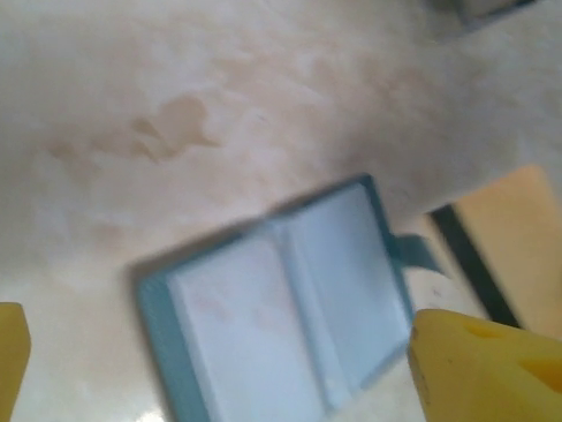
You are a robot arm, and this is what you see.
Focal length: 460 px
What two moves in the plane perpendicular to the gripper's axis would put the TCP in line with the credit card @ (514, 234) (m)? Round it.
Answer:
0.13 to the right, then 0.04 down
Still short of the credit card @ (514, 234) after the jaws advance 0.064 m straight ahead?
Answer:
yes
